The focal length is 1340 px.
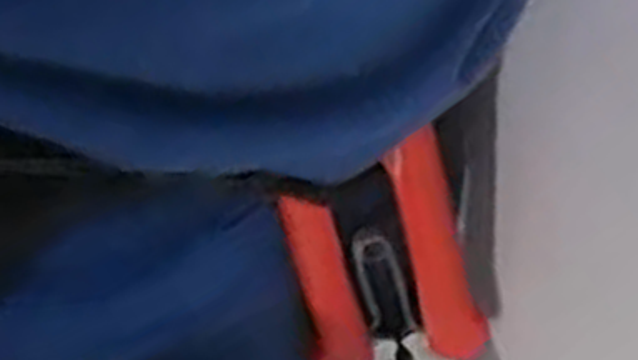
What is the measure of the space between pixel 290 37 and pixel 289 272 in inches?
4.93

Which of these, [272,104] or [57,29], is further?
[272,104]

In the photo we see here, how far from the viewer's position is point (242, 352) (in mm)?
401

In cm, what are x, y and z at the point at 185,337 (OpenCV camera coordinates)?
(-3.9, 4.7, 39.5)

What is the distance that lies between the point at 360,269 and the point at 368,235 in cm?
1.4

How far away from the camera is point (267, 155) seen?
0.315 m

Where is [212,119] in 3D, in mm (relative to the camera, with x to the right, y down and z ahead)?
(-23, -13, 294)

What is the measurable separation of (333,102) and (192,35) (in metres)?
0.049

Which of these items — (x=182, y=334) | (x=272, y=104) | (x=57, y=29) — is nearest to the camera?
(x=57, y=29)

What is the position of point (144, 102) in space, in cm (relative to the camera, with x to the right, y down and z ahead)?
(-3.7, -1.6, 28.0)

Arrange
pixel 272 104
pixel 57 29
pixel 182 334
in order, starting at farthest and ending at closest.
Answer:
pixel 182 334 > pixel 272 104 > pixel 57 29

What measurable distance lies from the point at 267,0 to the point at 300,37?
15mm

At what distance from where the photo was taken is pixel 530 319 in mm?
403

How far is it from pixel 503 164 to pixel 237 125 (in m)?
0.129

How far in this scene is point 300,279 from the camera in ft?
1.302

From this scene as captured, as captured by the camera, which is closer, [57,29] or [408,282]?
[57,29]

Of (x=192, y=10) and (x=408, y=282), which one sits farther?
(x=408, y=282)

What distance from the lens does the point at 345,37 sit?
11.47 inches

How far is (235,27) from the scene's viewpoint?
0.898 feet

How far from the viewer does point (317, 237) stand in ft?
1.263

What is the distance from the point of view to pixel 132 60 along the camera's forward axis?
0.885 feet

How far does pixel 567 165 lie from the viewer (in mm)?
371

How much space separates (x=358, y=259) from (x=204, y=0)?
0.151 meters
